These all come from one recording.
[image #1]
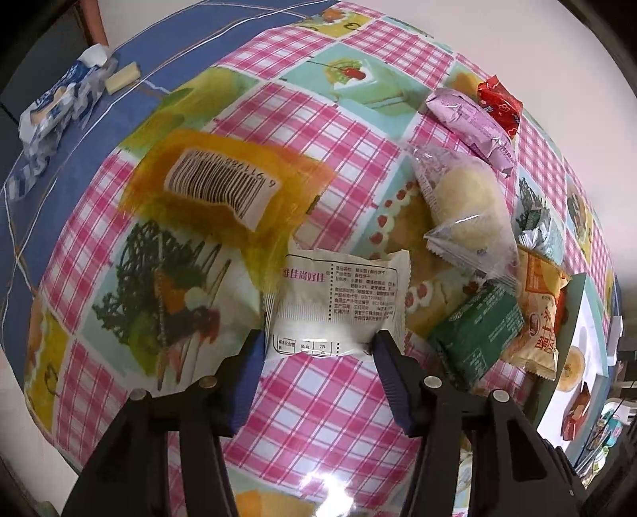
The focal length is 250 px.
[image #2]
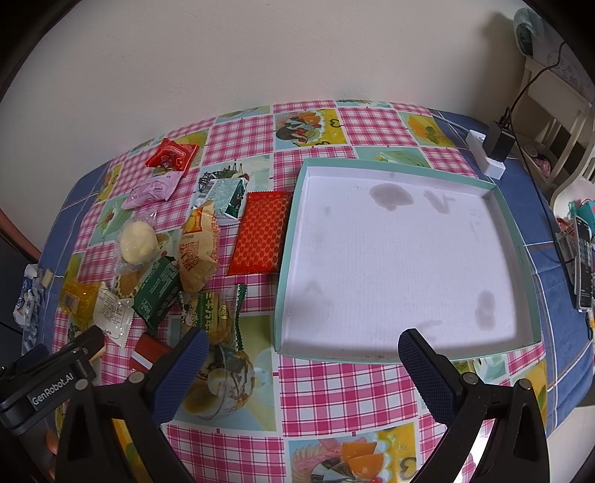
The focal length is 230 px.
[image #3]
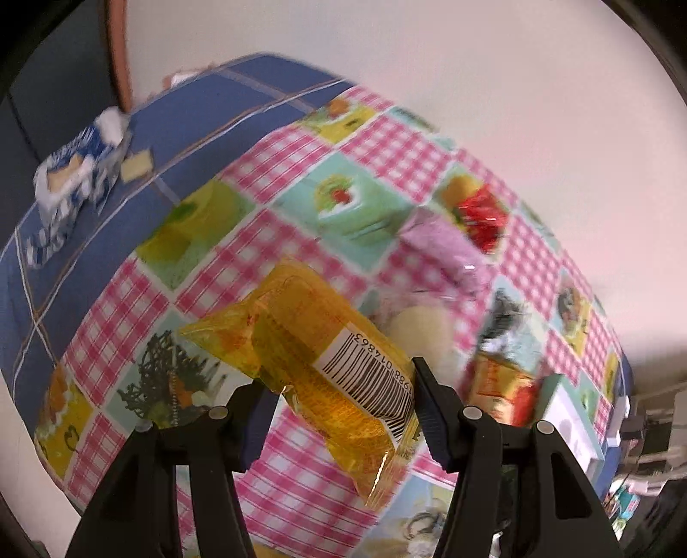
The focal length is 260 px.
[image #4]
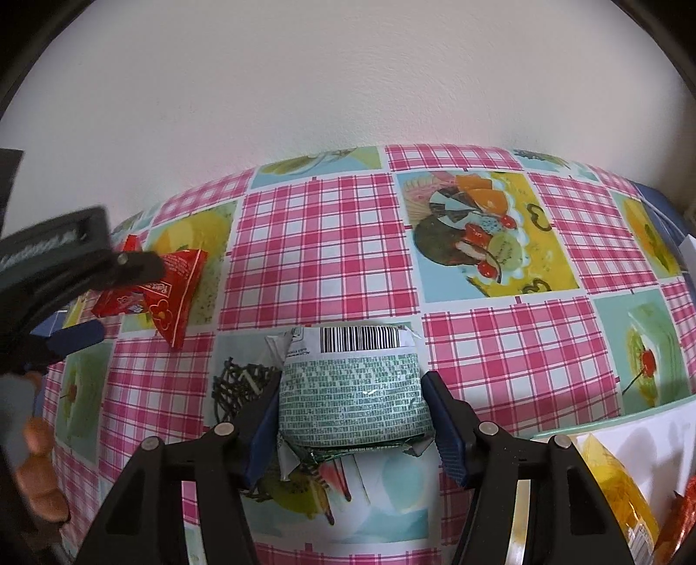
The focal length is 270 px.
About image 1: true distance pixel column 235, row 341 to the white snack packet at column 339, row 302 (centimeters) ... 5.7
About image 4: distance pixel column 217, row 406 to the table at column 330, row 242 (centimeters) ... 11.8
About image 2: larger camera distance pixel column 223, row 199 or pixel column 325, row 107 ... pixel column 325, row 107
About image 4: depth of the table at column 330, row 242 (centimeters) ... 16.5
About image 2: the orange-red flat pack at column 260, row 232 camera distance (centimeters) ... 23.8
